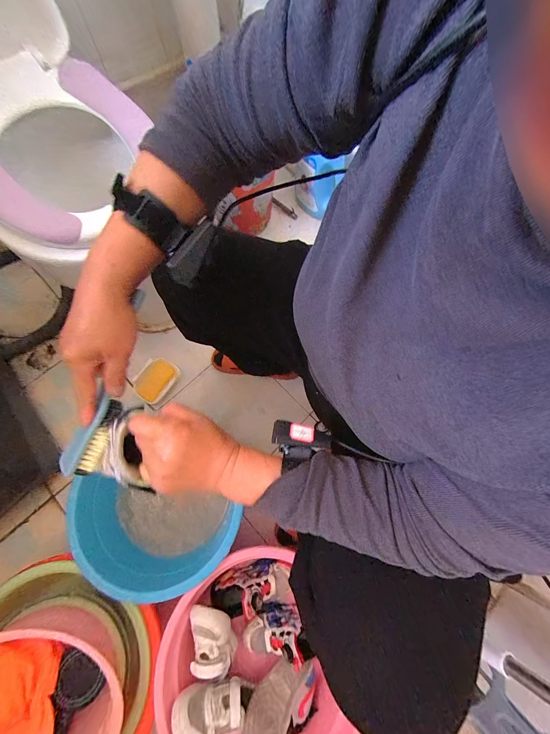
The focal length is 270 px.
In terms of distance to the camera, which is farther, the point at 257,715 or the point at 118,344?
the point at 257,715

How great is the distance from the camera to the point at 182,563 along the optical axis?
550mm

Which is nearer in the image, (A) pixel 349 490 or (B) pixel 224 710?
(A) pixel 349 490

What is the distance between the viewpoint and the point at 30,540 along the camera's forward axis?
2.077ft

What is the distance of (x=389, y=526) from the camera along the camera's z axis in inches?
9.70

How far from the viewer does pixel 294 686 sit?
51.4cm

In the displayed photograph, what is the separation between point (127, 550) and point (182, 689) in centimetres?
25.4

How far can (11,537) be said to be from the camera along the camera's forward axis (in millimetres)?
629

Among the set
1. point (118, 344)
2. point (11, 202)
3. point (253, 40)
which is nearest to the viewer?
point (253, 40)

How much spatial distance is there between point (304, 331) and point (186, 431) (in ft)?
0.533

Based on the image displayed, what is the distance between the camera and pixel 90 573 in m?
0.498

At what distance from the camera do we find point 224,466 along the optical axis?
0.967ft

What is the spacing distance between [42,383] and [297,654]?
0.873 m

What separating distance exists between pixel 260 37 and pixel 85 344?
27.9 centimetres

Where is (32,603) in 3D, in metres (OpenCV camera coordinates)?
(-0.455, 0.444, 0.510)

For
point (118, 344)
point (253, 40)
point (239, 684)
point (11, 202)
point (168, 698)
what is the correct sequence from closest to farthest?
1. point (253, 40)
2. point (118, 344)
3. point (11, 202)
4. point (168, 698)
5. point (239, 684)

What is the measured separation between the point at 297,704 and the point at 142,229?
812 millimetres

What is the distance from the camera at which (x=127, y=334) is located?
10.95 inches

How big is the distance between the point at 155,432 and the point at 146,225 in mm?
202

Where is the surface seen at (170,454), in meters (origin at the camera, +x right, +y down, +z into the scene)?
(-0.103, 0.086, 0.268)

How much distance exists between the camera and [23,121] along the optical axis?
0.498 meters

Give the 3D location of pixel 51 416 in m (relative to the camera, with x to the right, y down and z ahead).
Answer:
(-0.586, 0.130, 0.713)

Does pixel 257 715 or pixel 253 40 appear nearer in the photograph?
pixel 253 40
